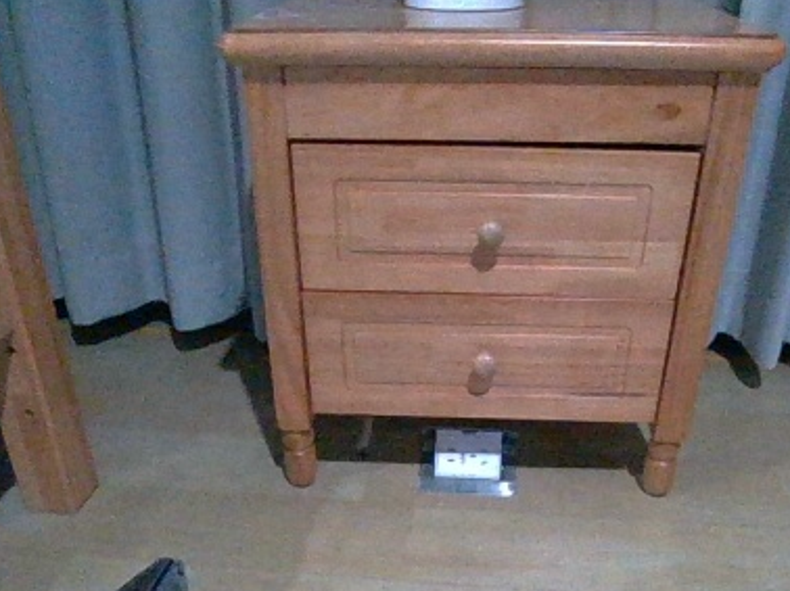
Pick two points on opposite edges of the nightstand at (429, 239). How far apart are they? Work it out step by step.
Actual span ≈ 44.2 cm
Edges: (258, 235), (726, 248)
Span in the image = √((726 - 258)² + (248 - 235)²) = 468 px
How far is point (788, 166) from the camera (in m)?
1.030
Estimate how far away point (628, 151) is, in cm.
74.2
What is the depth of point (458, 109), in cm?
73.1
